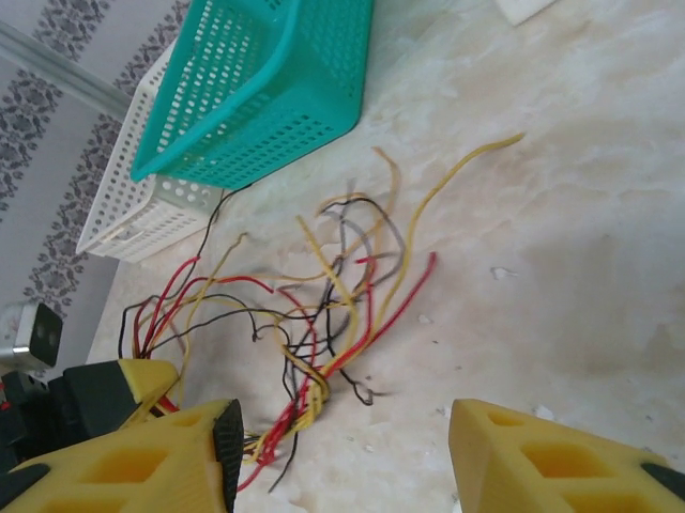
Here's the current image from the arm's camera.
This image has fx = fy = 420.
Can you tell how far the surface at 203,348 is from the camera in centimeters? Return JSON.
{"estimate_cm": 41.2}
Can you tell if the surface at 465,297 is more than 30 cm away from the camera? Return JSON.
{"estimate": false}
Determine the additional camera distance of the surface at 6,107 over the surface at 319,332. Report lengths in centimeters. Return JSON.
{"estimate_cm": 39.0}
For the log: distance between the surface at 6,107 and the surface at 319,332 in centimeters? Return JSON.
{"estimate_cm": 73.6}
